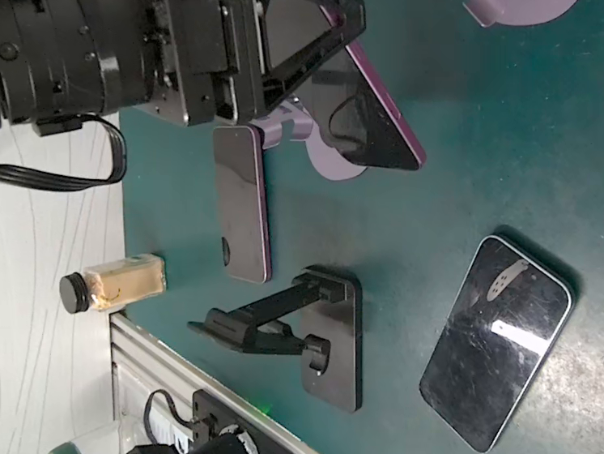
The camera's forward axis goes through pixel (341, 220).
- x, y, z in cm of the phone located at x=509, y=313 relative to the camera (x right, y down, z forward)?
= [9.6, 6.7, 37.2]
